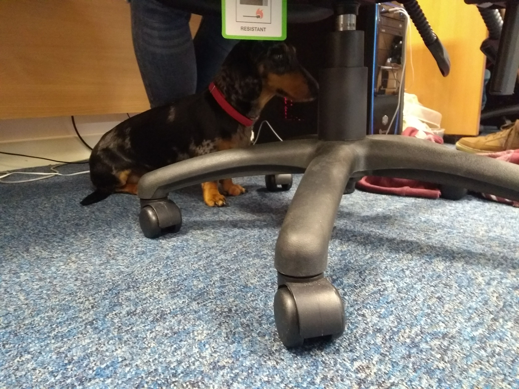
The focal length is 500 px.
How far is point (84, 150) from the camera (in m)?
1.625
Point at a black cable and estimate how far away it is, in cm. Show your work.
Position in the image: (78, 133)
Edges: (70, 117), (90, 149)
Span in the image = √((90 − 70)² + (149 − 117)²) = 38 px
True span ≈ 12.1 cm
Depth = focal length × true span / span in the image = 500 × 12.1 / 38 = 159.2 cm
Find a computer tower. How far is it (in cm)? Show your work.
Position in the image: (376, 64)
Edges: (258, 139), (405, 32)
Span in the image = √((405 − 258)² + (139 − 32)²) = 182 px
True span ≈ 47.7 cm
Depth = focal length × true span / span in the image = 500 × 47.7 / 182 = 131.0 cm
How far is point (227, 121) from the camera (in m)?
1.110
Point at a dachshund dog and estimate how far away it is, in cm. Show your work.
Position in the image: (201, 121)
Edges: (81, 202), (297, 63)
Span in the image = √((297 − 81)² + (202 − 63)²) = 257 px
True span ≈ 57.3 cm
Depth = focal length × true span / span in the image = 500 × 57.3 / 257 = 111.5 cm
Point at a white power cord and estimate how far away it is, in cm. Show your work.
Position in the image: (403, 64)
Edges: (387, 133), (406, 11)
Span in the image = √((406 − 387)² + (133 − 11)²) = 123 px
True span ≈ 34.1 cm
Depth = focal length × true span / span in the image = 500 × 34.1 / 123 = 138.6 cm
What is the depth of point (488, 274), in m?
0.738
